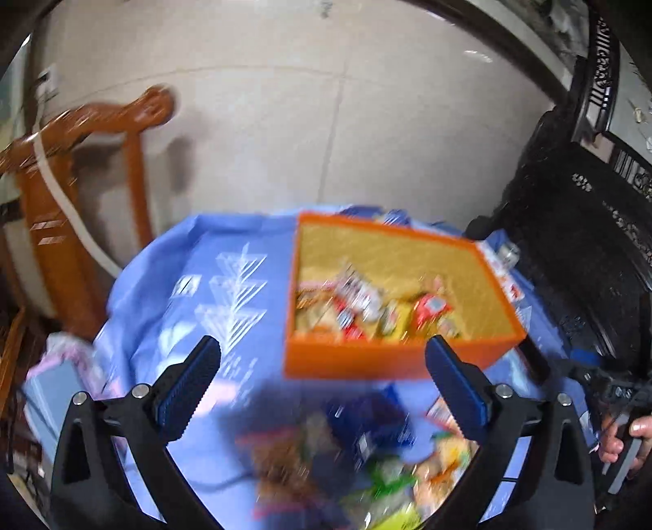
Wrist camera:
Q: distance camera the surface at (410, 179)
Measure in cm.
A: 51.7 cm
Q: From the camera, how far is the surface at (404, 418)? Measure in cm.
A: 25.9 cm
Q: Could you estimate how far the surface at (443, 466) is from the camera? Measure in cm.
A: 21.7 cm
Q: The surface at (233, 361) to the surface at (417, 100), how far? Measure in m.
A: 0.553 m
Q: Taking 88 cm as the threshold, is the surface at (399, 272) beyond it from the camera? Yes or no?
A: no
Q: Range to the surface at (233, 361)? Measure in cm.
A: 30.7 cm
